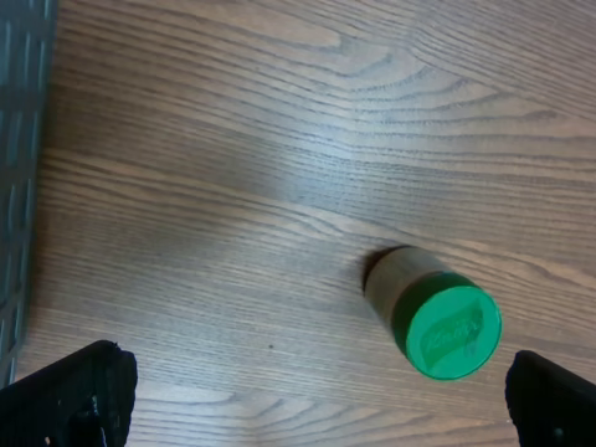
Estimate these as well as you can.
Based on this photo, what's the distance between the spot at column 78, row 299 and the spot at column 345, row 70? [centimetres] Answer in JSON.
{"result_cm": 25.0}
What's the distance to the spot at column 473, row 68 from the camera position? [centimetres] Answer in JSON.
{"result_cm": 29.5}
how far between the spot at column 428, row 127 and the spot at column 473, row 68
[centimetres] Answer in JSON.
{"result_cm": 5.4}
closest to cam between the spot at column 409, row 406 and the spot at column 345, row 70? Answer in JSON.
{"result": "spot at column 345, row 70"}
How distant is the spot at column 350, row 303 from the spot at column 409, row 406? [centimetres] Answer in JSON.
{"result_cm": 12.0}
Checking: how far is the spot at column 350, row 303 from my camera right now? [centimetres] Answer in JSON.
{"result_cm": 32.5}
